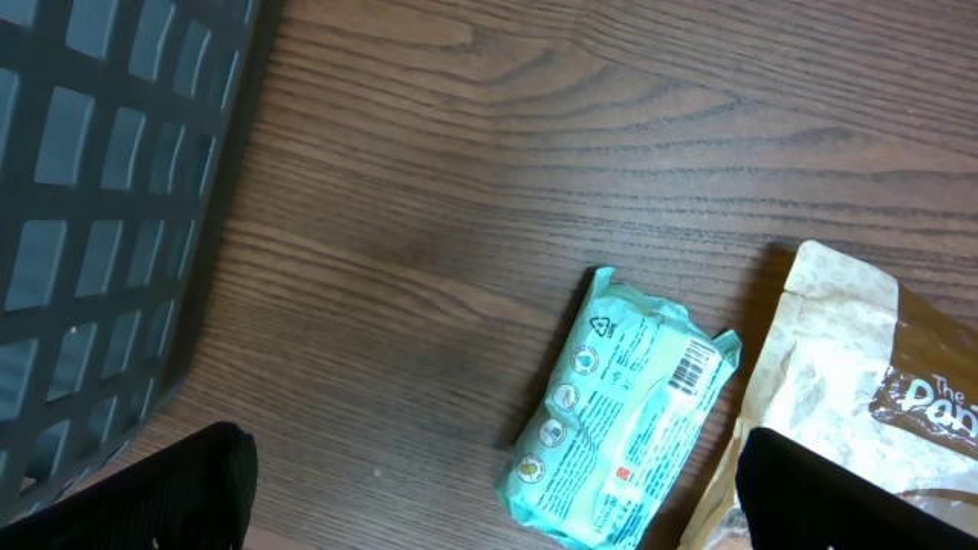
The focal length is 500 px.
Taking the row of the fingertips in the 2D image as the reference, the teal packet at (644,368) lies above it.
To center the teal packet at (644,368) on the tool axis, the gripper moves 7.0 centimetres to the right and 6.5 centimetres down.
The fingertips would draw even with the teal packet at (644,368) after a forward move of 11.4 centimetres.
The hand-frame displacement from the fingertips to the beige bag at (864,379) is 15.0 centimetres to the right, 5.2 centimetres down and 8.9 centimetres forward.
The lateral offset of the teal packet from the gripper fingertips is 7.0 centimetres to the right.
